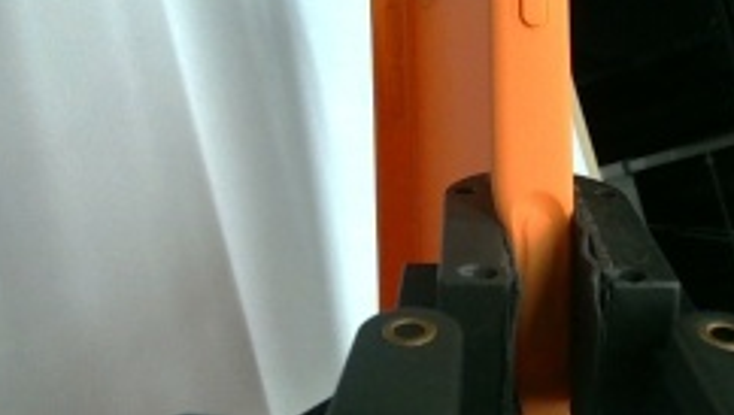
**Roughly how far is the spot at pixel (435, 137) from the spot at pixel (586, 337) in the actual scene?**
about 7.6cm

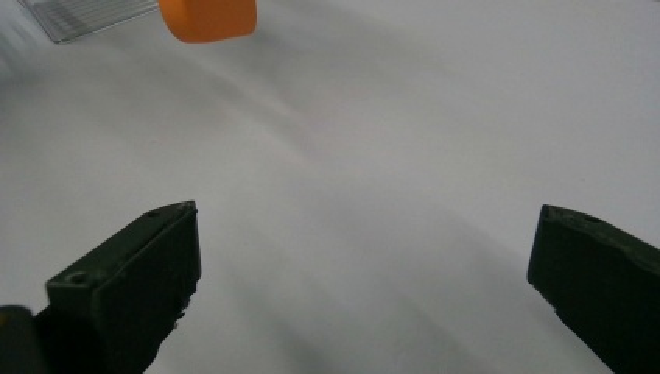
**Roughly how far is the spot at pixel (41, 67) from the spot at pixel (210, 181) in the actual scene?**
about 19.8cm

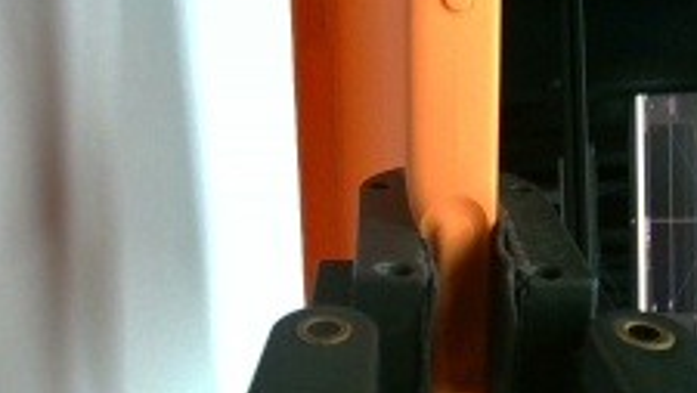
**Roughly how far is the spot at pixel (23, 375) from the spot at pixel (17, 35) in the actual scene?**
about 6.7cm

